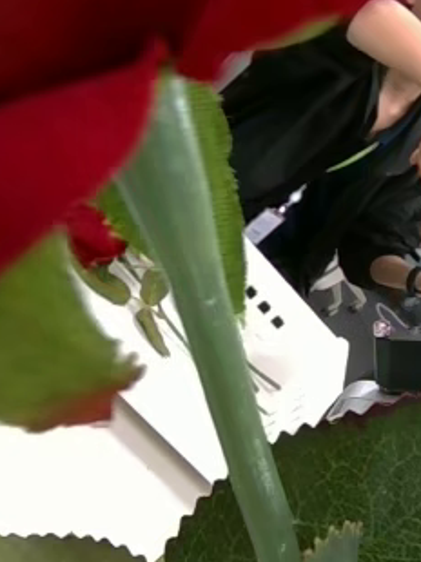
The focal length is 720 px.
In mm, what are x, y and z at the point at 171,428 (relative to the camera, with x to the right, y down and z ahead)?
(-35, 138, 661)

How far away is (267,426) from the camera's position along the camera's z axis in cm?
79.9

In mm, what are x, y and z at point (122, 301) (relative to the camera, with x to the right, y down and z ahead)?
(-91, 24, 768)

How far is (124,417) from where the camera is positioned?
0.665 metres

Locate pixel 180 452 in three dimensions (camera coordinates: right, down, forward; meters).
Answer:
(-0.027, 0.158, 0.652)

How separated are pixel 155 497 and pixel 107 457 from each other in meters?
0.056

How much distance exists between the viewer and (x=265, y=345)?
87.8 cm

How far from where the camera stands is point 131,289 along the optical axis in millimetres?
800

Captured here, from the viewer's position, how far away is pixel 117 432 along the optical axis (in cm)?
64.6

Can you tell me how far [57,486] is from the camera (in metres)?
0.555

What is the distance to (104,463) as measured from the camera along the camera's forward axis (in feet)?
1.997

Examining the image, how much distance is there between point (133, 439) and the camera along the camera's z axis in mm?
655

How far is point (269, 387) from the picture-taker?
2.814ft
